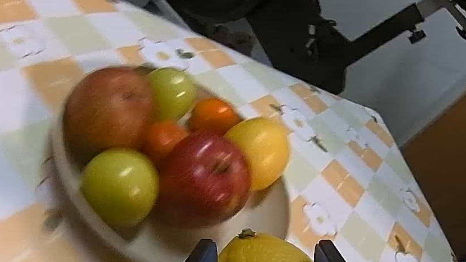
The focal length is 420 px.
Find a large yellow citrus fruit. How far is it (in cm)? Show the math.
Location: (261, 138)
Edges: (249, 119), (277, 178)
Apparent size = sqrt((277 - 249)^2 + (178 - 119)^2) = 65 px
Physical size ≈ 5.3 cm
Depth = focal length * physical size / apparent size = 420 * 5.3 / 65 = 34.2 cm
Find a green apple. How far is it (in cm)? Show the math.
Location: (120, 183)
Edges: (95, 156), (147, 213)
Apparent size = sqrt((147 - 95)^2 + (213 - 156)^2) = 77 px
Physical size ≈ 4.6 cm
Depth = focal length * physical size / apparent size = 420 * 4.6 / 77 = 25.1 cm
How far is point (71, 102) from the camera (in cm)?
25.2
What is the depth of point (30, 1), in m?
0.338
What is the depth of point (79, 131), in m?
0.247
